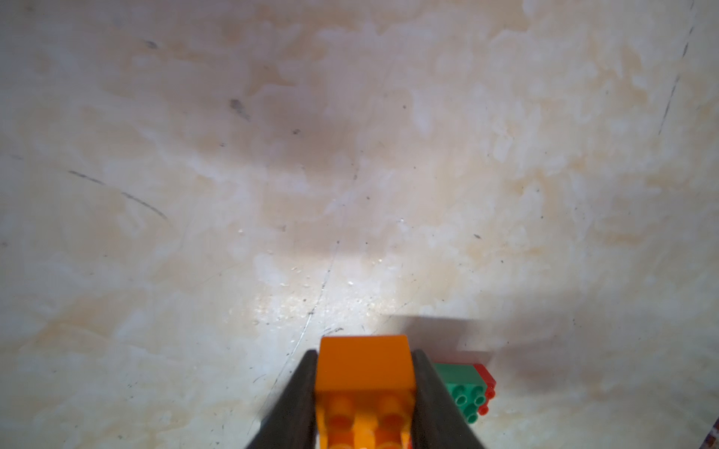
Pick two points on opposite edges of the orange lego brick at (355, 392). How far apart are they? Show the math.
Actual size ≈ 3.1 cm
Endpoints: (315, 392), (415, 392)
Apparent size = 415 - 315 = 100 px
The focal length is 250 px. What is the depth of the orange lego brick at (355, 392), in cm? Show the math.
Distance from the camera = focal length · actual size / apparent size = 250 · 3.1 / 100 = 7.8 cm
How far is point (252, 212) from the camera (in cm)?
15.6
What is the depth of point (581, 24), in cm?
16.9
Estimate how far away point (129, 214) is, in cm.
14.2
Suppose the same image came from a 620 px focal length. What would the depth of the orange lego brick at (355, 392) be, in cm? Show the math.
Distance from the camera = focal length · actual size / apparent size = 620 · 3.1 / 100 = 19.2 cm
